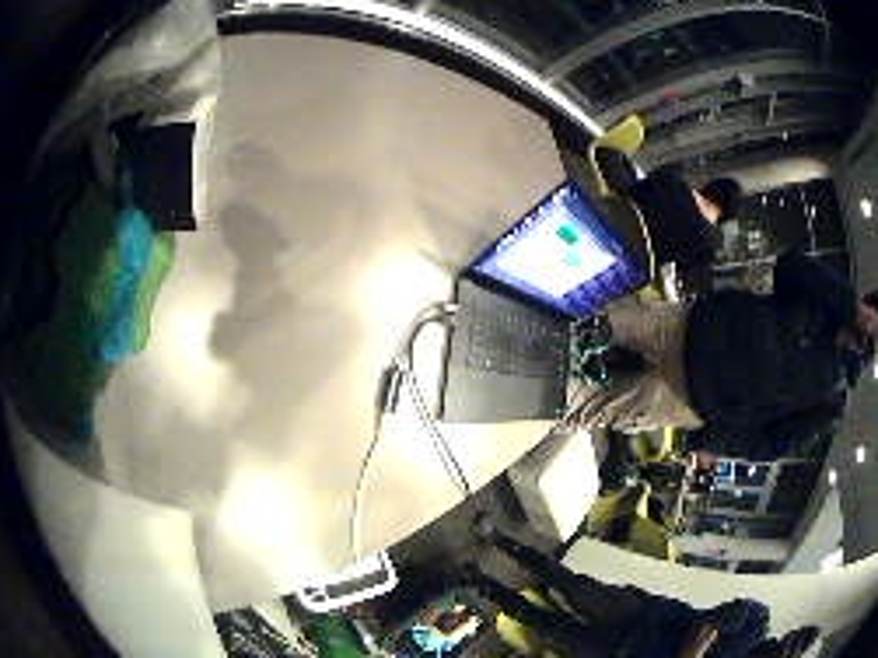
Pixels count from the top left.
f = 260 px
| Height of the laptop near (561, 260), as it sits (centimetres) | 21.1 |
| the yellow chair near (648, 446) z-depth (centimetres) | 250.0 |
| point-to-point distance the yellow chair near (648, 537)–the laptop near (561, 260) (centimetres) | 253.5 |
